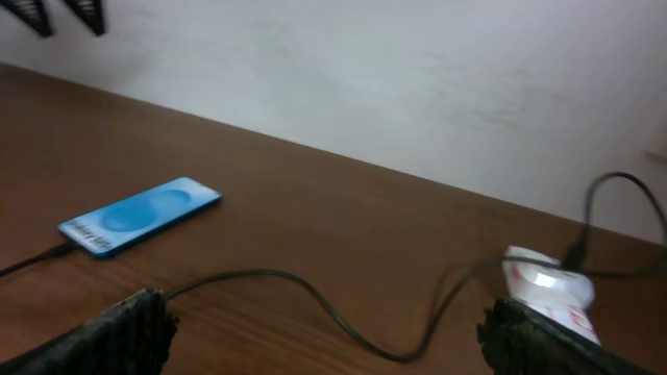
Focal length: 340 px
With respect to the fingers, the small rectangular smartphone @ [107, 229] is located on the left.
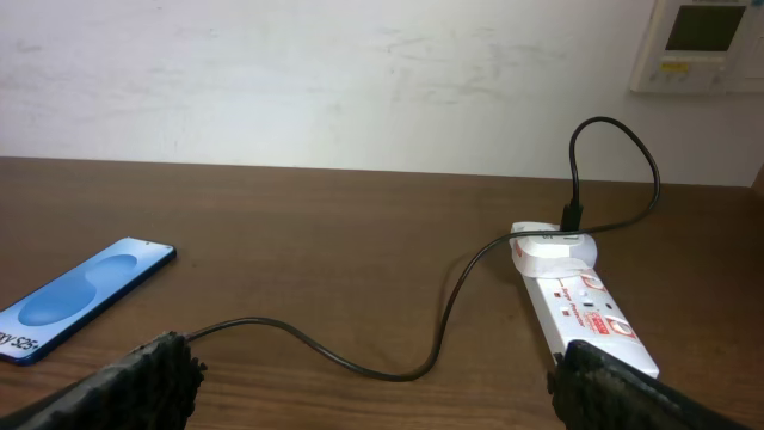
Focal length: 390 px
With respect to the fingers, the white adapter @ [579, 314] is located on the right.
